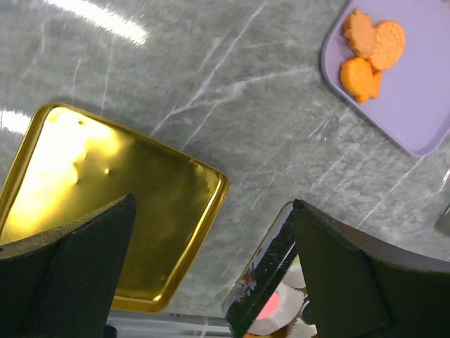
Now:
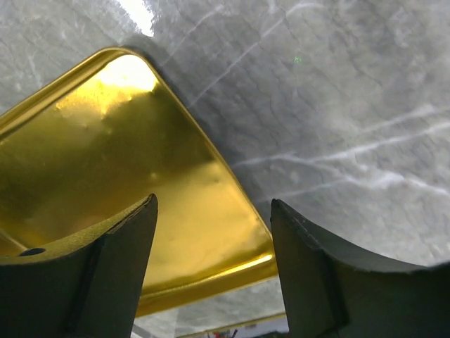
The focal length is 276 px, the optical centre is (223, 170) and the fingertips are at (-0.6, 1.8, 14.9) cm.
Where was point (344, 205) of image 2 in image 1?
[230, 119]
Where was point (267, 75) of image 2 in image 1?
[127, 76]
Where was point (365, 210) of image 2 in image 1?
[245, 114]
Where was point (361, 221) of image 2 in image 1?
[250, 122]
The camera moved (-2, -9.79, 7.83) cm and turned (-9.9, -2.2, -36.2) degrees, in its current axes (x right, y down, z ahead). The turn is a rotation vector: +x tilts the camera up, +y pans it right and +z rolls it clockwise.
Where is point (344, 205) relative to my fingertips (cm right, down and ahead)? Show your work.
Match in image 1: (230, 119)
Lens distortion: small
With the camera's turn undone = (230, 119) rotated by (9.9, 2.2, 36.2) degrees = (286, 89)
Parallax in y = 89 - 205 = -116 px
Pixels from centre = 89 - 170 = -81 px
Depth = (focal length * move down - pixels from centre * move ahead) / parallax = (276 * (-9.79) - (-81) * 7.83) / (-116) = (-2702.04 - (-634.23)) / (-116) = -2067.81 / (-116) = 17.8 cm
Right of the camera = (x - centre x) * depth / focal length = (344 - 223) * 17.8 / 276 = 7.8 cm
Down from the camera = (y - centre y) * depth / focal length = (205 - 170) * 17.8 / 276 = 2.3 cm
From the fingertips = (right, down, depth) - fingertips = (7.8, 2.3, 17.8) - (-0.6, 1.8, 14.9) = (8.4, 0.5, 2.9) cm
Between the fingers? no
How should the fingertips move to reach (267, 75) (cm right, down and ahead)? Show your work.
Match in image 1: (127, 76)
Lens distortion: small
With the camera's turn undone = (127, 76) rotated by (9.9, 2.2, 36.2) degrees = (225, -17)
Parallax in y = -17 - 75 = -92 px
Pixels from centre = -17 - 170 = -187 px
Depth = (focal length * move down - pixels from centre * move ahead) / parallax = (276 * (-9.79) - (-187) * 7.83) / (-92) = (-2702.04 - (-1464.21)) / (-92) = -1237.83 / (-92) = 13.5 cm
Right of the camera = (x - centre x) * depth / focal length = (267 - 223) * 13.5 / 276 = 2.2 cm
Down from the camera = (y - centre y) * depth / focal length = (75 - 170) * 13.5 / 276 = -4.6 cm
From the fingertips = (right, down, depth) - fingertips = (2.2, -4.6, 13.5) - (-0.6, 1.8, 14.9) = (2.8, -6.4, -1.4) cm
Between the fingers? no
